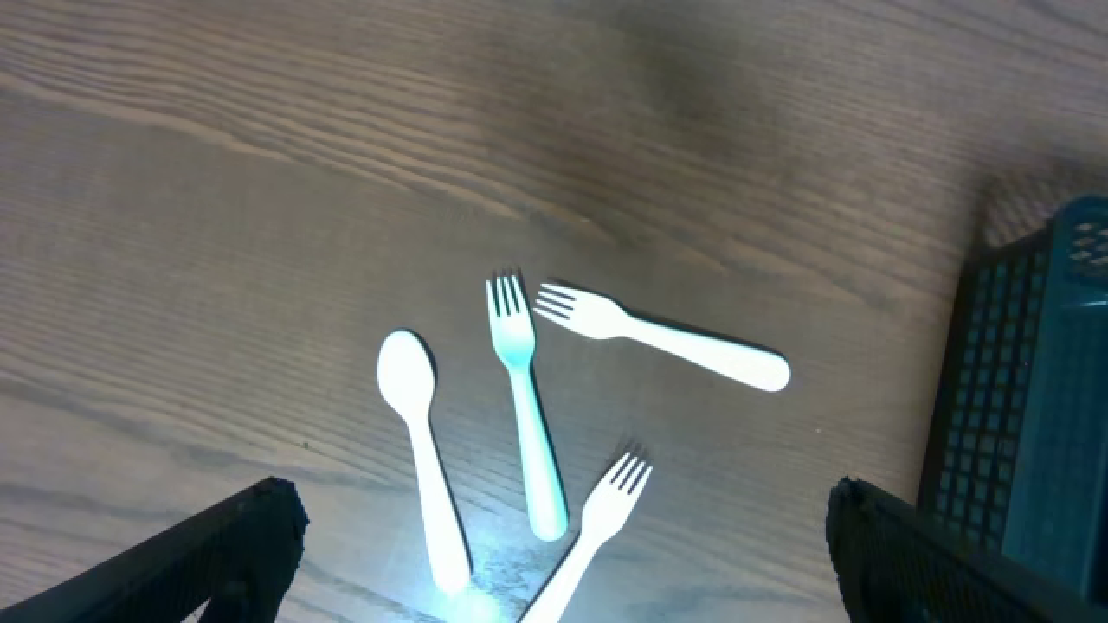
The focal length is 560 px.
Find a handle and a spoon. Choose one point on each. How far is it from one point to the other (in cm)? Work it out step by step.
Handle: pixel (547, 513), depth ≈ 33.6 cm
Spoon: pixel (405, 372), depth ≈ 34.8 cm
Difference across the image ≈ 12.1 cm
Depth difference = 34.8 − 33.6 = 1.2 cm
Distance = √(difference across the image² + depth difference²) = √(12.1² + 1.2²) = 12.2 cm
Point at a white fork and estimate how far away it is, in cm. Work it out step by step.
Position in the image: (586, 312)
Edges: (537, 299), (790, 375)
Size in the image = √((790 − 537)² + (375 − 299)²) = 264 px
Real size ≈ 16.3 cm
Distance = focal length × real size / size in the image = 560 × 16.3 / 264 = 34.6 cm
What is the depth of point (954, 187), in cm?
35.8
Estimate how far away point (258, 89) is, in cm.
37.3
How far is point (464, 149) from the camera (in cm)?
36.6
